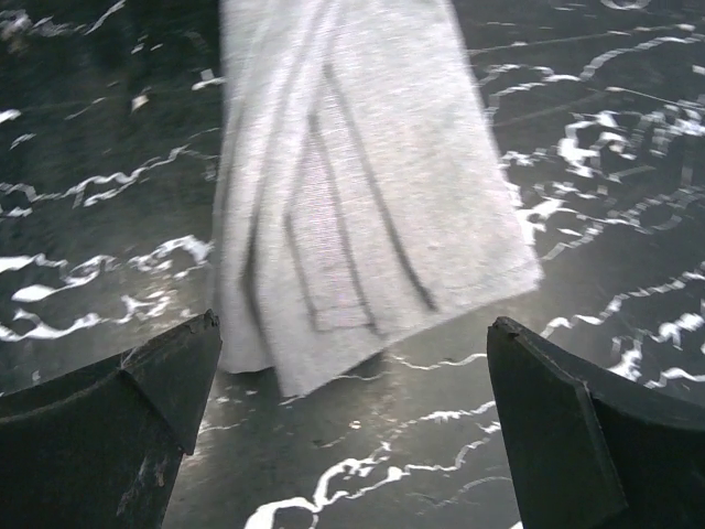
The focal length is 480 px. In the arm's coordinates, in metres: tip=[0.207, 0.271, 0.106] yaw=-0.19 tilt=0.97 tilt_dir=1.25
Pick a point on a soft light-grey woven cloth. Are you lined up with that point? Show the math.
Soft light-grey woven cloth: at (369, 243)
Spot straight below the gripper: (326, 321)
Gap right in the image ≈ 0.021 m
Gap up in the image ≈ 0.038 m
Image right, in the arm's axes = (cos(yaw), sin(yaw)) = (cos(-0.19), sin(-0.19)) = (0.982, -0.189)
Image up, in the arm's axes = (-sin(yaw), cos(yaw)) = (0.189, 0.982)
Move = gap right · image right + gap up · image up = 0.021 · (0.982, -0.189) + 0.038 · (0.189, 0.982) = (0.028, 0.033) m
Target = tip + move = (0.207, 0.271) + (0.028, 0.033) = (0.235, 0.304) m
Length of the move = √(0.028² + 0.033²) = 0.043 m
Lined up (within 0.02 m)? 0.043 ≥ 0.02, so no
